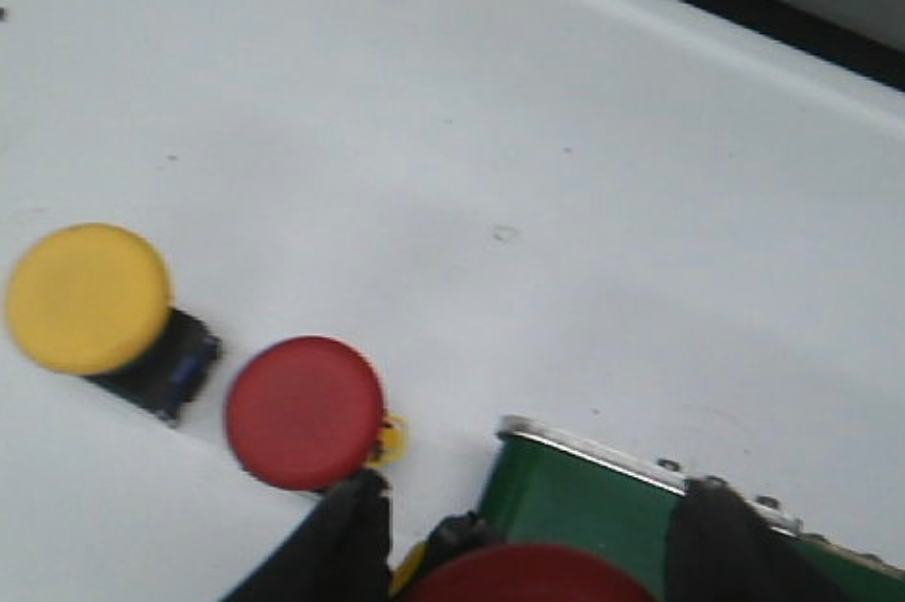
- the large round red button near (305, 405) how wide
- The physical width of the large round red button near (305, 405) comes out to 3.7cm.
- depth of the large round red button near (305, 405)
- Seen from the camera, the large round red button near (305, 405) lies at a depth of 23.2cm.
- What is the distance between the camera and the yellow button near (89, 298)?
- The yellow button near (89, 298) is at a depth of 23.0cm.
